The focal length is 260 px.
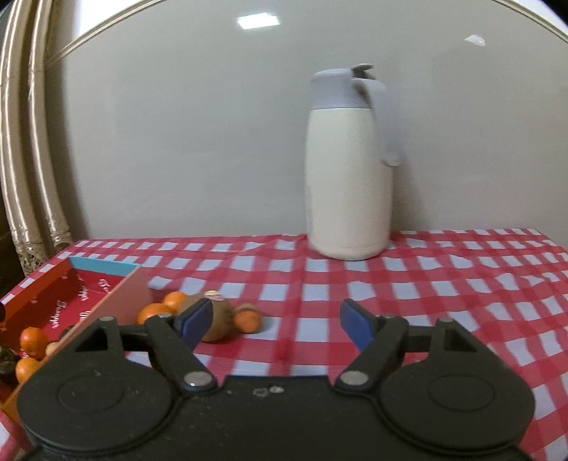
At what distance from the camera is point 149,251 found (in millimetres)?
450

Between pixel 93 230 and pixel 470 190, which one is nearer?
pixel 470 190

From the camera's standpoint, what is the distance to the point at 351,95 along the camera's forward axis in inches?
11.10

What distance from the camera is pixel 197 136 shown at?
1.517 feet

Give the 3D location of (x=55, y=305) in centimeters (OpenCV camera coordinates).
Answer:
(-32.5, 9.7, 28.0)

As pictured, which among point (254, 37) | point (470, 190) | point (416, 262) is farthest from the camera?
point (470, 190)

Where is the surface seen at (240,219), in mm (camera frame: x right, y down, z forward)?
(-70, -41, 517)

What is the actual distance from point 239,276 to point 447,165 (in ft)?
1.365

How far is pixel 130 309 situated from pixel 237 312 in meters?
0.127

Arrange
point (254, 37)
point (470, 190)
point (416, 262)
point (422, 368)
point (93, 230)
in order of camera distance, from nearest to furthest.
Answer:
point (422, 368) < point (416, 262) < point (254, 37) < point (470, 190) < point (93, 230)

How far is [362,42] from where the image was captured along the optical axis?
342 mm

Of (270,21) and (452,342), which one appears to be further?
(270,21)

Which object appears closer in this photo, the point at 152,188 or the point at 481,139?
the point at 481,139

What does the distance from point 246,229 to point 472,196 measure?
465mm

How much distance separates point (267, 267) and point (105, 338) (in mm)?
300

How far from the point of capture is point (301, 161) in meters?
0.452

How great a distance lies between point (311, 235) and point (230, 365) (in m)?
0.231

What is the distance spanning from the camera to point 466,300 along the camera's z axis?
0.247 m

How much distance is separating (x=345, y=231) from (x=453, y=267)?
0.171 metres

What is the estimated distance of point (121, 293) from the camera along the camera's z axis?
9.63 inches

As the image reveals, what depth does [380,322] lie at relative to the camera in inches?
3.57

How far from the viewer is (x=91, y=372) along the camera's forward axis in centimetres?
4.9

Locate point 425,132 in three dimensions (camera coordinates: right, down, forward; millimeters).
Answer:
(266, -193, 387)
